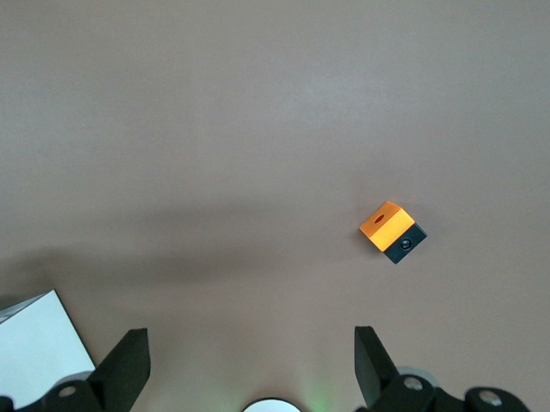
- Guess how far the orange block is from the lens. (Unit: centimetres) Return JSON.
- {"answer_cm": 56.2}
